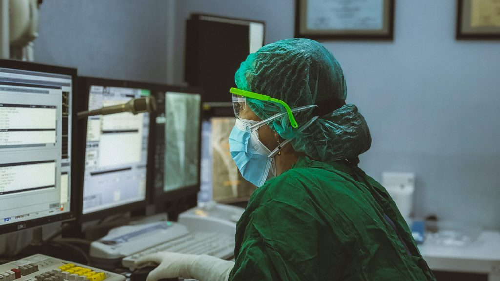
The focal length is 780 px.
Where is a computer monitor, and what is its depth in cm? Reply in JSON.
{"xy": [113, 150], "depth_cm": 203.7}
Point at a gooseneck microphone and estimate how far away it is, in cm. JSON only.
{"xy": [124, 107], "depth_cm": 184.5}
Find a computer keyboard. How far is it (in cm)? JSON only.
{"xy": [190, 246], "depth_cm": 199.3}
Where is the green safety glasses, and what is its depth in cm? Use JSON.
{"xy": [247, 94], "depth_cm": 166.3}
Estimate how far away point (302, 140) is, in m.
1.65
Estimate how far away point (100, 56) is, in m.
2.54
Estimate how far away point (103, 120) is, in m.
1.99
